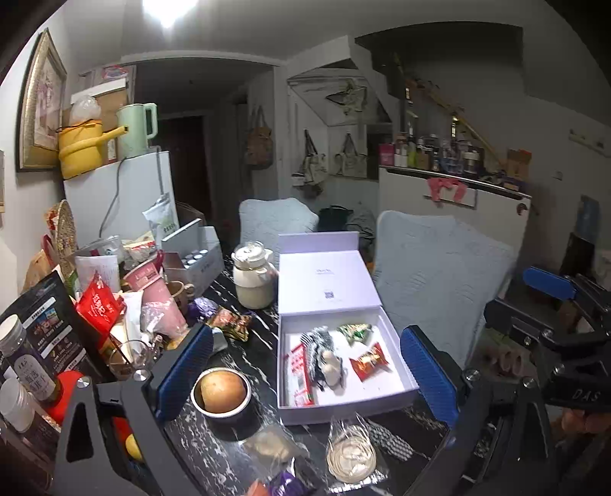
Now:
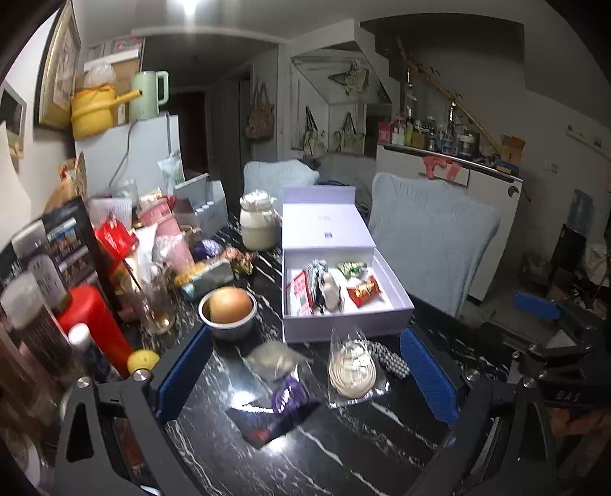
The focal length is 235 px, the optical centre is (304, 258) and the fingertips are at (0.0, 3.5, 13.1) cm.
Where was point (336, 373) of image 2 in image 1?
[335, 462]
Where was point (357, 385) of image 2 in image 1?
[356, 472]
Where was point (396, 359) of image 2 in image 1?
[399, 443]
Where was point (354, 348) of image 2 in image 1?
[354, 436]
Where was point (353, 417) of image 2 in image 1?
out of view
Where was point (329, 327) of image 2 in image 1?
[328, 414]
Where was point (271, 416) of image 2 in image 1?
out of view
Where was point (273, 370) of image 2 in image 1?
[269, 465]
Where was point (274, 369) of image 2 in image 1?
[269, 464]
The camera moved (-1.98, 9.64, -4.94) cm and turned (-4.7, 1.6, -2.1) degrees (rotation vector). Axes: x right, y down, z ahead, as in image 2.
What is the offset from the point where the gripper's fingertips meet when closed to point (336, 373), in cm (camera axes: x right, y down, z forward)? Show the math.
Match in image 1: (335, 462)
Lens distortion: too large to triangulate
Depth by eye ≈ 29.7 cm
Right of the camera ≈ 4.4 cm
Down from the camera ≈ 16.1 cm
Offset = (right, down, depth) - fingertips = (4.4, 16.1, 29.7) - (0.0, 3.5, 13.1) = (4.4, 12.6, 16.6) cm
Is that point where the fingertips would close? no
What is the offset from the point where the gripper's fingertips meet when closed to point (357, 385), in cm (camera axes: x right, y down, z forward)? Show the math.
Match in image 1: (356, 472)
Lens distortion: too large to triangulate
Depth by eye ≈ 28.2 cm
Right of the camera ≈ 7.2 cm
Down from the camera ≈ 17.4 cm
Offset = (right, down, depth) - fingertips = (7.2, 17.4, 28.2) - (0.0, 3.5, 13.1) = (7.2, 13.9, 15.1) cm
Is that point where the fingertips would close? no
